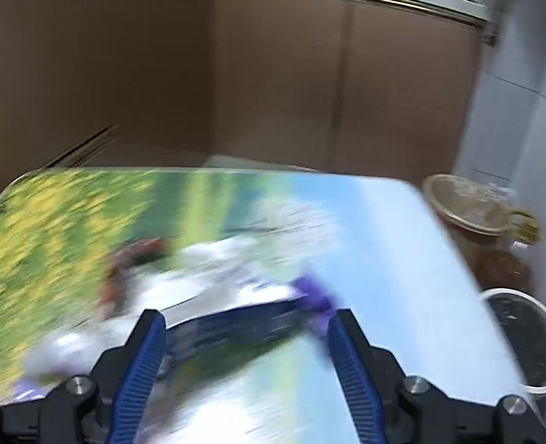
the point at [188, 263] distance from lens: 28.7 cm.
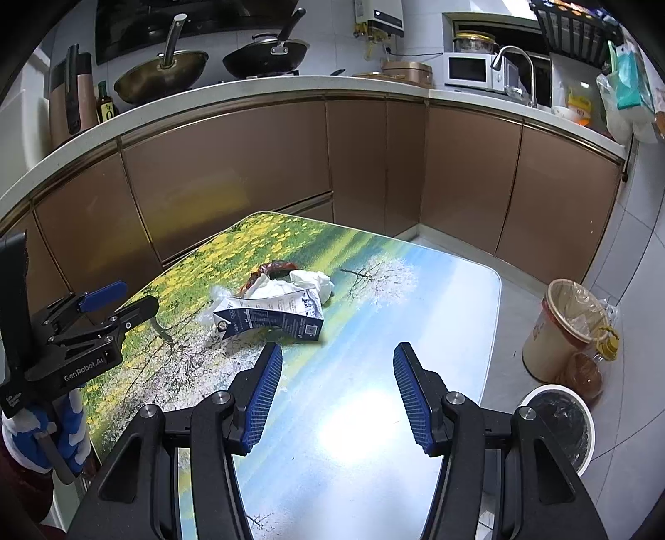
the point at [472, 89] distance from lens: 106.5 cm.
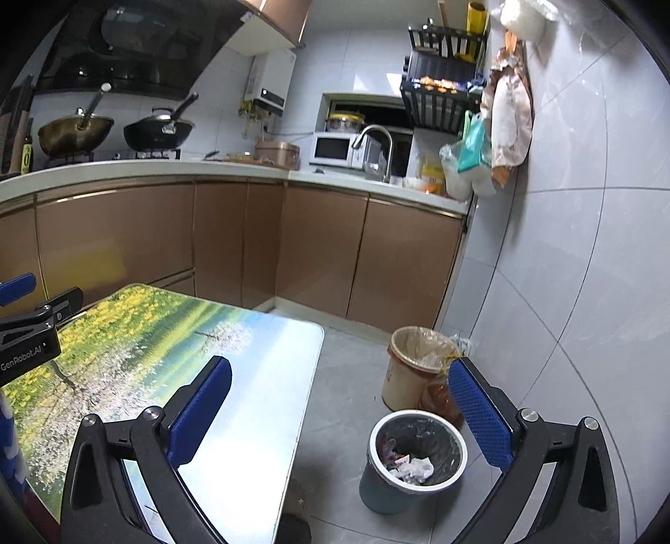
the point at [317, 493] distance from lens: 56.3 cm.
